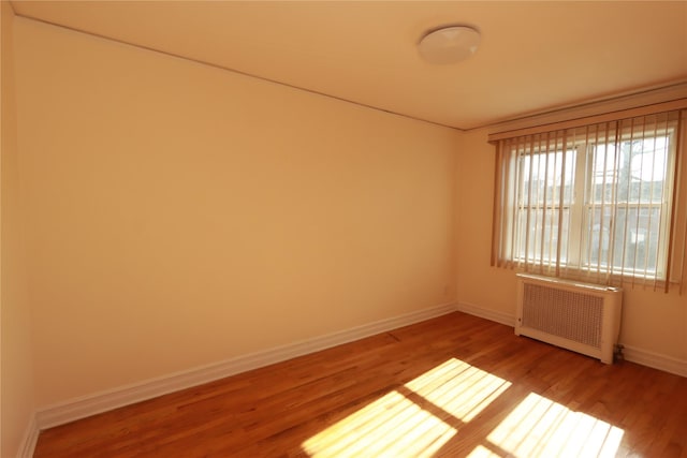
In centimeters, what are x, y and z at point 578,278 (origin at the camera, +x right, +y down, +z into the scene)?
(238, 50, 327)

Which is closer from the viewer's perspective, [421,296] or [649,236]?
[649,236]

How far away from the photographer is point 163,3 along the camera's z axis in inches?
68.4

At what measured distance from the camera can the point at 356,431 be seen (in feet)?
6.53

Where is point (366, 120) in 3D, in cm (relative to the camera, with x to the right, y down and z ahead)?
(24, -113, 335)

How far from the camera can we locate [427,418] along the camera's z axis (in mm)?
2125

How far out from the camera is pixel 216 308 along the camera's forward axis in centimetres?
255

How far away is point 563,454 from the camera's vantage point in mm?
1822

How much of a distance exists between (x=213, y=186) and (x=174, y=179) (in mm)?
267

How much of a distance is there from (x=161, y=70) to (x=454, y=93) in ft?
7.90

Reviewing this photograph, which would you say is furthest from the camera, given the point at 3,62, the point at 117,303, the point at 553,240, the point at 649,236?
the point at 553,240

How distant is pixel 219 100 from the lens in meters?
2.48

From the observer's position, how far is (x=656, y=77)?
2.52 m

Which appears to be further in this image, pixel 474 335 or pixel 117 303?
pixel 474 335

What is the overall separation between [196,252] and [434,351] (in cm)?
236

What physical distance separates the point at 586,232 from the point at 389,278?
6.62 feet

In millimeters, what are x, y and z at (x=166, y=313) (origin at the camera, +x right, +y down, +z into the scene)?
(-1287, 618, 2346)

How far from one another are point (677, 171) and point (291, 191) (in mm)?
3237

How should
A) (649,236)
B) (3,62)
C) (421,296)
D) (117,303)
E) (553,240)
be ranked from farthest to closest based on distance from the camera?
(421,296)
(553,240)
(649,236)
(117,303)
(3,62)

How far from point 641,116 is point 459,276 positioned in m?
2.51

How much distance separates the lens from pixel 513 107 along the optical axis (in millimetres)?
3307

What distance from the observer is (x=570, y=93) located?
2.88 metres
